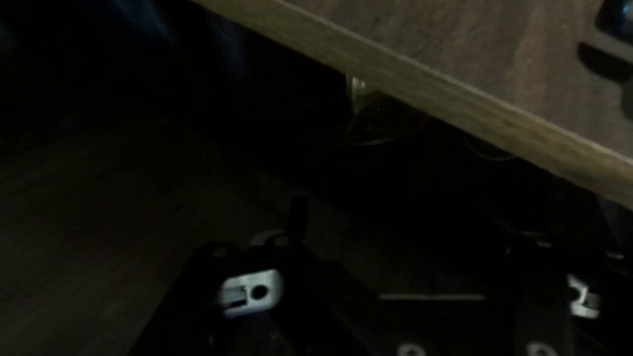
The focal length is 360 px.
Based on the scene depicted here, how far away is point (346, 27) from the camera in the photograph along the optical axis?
0.340ft

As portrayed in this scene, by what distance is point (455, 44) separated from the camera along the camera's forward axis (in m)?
0.10

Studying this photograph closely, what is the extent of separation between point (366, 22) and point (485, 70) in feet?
0.12

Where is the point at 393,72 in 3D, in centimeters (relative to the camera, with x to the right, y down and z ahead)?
(2.2, -3.1, 10.7)

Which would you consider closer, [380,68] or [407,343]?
[407,343]

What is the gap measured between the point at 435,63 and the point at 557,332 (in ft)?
0.23

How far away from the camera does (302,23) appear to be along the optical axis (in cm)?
10.9

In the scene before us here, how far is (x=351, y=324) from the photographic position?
7.6cm

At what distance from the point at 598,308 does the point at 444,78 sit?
0.09 m

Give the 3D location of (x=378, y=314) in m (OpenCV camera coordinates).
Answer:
(0.013, 0.029, 0.078)

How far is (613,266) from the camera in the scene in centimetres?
10.7

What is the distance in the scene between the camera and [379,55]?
0.10 m

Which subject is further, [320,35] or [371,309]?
[320,35]

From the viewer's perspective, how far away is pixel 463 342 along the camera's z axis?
0.08 metres

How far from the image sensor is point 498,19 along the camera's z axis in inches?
4.15

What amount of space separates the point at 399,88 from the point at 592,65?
0.172ft

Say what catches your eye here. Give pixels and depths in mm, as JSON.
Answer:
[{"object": "wooden panel", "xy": [470, 39], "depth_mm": 103}]
